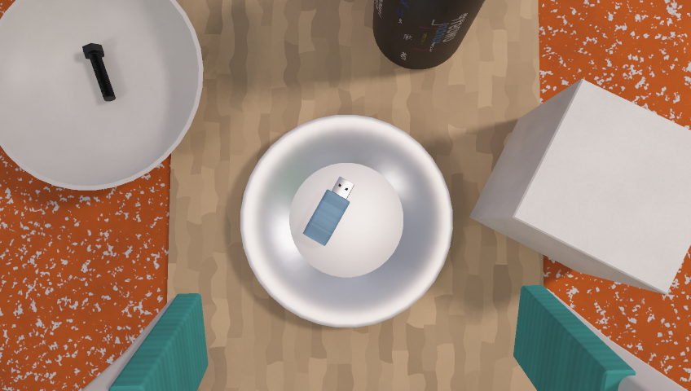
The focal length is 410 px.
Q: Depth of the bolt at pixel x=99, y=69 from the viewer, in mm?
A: About 296mm.
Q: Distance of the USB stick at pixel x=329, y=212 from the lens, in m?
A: About 0.283m.
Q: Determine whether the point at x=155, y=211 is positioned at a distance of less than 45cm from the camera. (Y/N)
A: Y.
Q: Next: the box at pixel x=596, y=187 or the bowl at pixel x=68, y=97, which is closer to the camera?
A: The box.
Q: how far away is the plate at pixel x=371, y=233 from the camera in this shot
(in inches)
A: About 11.4in.
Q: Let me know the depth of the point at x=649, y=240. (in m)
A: About 0.204m.
